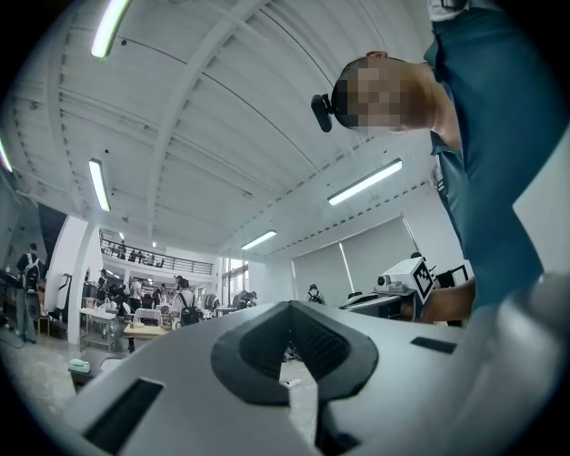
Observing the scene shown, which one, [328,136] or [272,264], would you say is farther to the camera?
[272,264]

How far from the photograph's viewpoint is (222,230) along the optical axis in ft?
10.165

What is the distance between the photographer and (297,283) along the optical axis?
410.1 cm

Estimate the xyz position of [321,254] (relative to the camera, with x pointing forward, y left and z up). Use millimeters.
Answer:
(3843, -1048, -761)

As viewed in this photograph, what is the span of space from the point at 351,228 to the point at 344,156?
2.110 metres

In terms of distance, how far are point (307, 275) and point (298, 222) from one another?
5.839ft

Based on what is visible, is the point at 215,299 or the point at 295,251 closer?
the point at 295,251

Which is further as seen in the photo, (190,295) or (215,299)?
(215,299)

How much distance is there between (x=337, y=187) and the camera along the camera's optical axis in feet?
7.366

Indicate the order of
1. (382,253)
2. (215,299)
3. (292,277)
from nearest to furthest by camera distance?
(382,253) < (292,277) < (215,299)

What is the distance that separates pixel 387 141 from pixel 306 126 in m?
1.164

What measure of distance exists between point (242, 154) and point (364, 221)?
3.046 metres

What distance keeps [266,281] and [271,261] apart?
771 mm

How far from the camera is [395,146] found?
1.488m

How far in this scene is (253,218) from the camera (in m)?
2.841

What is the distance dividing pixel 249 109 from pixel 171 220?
105.08 inches

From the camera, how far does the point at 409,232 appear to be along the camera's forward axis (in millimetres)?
2463

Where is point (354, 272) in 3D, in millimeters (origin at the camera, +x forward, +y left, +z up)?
(3146, -1736, -1117)

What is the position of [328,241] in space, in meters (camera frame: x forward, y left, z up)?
(3.666, -1.199, -0.374)

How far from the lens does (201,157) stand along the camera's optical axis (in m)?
1.457

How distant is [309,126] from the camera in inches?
51.52

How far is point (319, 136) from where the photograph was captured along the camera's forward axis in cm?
143.6

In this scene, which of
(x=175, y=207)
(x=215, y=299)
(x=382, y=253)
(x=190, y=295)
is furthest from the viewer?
(x=215, y=299)
